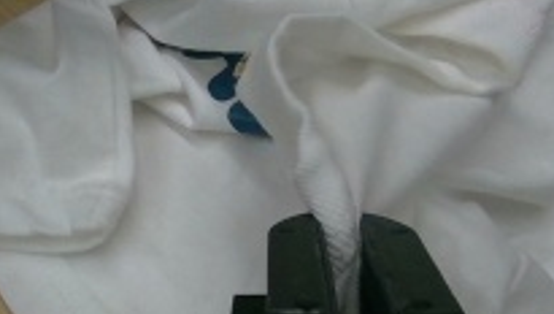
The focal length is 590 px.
(1) Please tell me the depth of the white shirt located at (x=417, y=104) as seen from the camera. Use millimeters. Just the number.
Solution: 141
(2) Is the gap between the camera and the surface at (x=541, y=296) smaller than 300 mm? Reply YES or NO.
Solution: YES.
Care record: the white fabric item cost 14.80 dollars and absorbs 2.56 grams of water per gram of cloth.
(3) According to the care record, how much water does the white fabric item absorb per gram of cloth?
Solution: It absorbs 2.56 grams of water per gram of cloth.
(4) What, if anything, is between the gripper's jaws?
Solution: The gripper is pinching a fold of white cloth.
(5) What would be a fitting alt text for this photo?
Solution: Dark gripper jaws pinch a fold of crumpled white fabric that has a dark blue printed design.
(6) The white shirt located at (x=417, y=104) and the surface at (x=49, y=63): distance, in millimeters? Just the number.
Solution: 111
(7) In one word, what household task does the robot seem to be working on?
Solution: Folding
